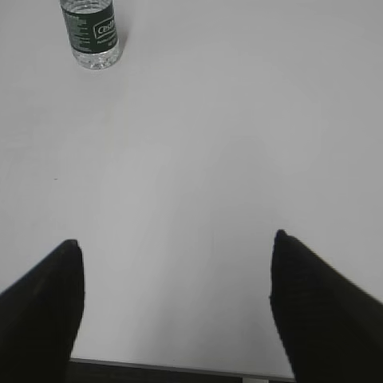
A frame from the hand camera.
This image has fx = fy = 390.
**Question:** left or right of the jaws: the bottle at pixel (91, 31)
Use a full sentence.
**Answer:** With respect to the fingers, the bottle at pixel (91, 31) is located on the left.

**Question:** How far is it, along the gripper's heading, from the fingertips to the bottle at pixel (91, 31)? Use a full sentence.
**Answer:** Along where the gripper points, the separation between its tips and the bottle at pixel (91, 31) is 396 millimeters.

